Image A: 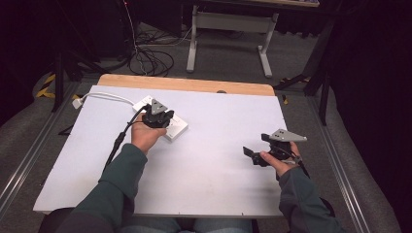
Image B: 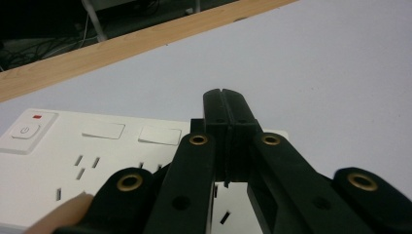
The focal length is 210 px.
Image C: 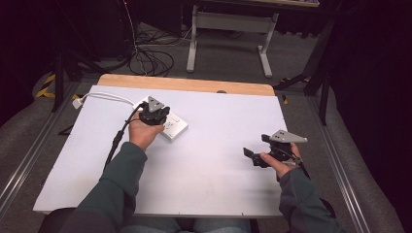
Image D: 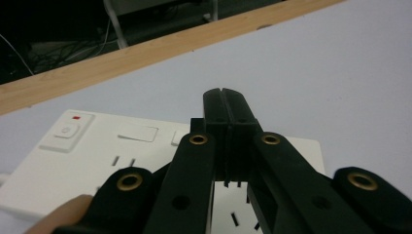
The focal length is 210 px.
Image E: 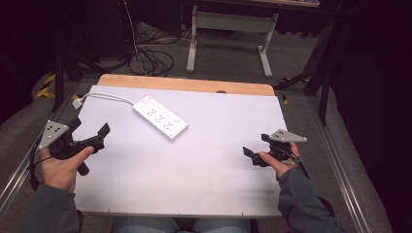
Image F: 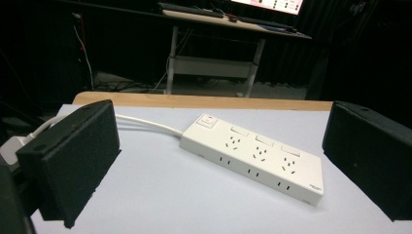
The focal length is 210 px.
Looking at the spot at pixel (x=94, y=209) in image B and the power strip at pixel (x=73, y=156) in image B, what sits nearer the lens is the spot at pixel (x=94, y=209) in image B.
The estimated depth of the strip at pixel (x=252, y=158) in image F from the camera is 315 mm.
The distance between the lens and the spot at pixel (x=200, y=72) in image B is 243 mm.
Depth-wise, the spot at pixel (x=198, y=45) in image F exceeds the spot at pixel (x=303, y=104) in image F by 1435 mm.
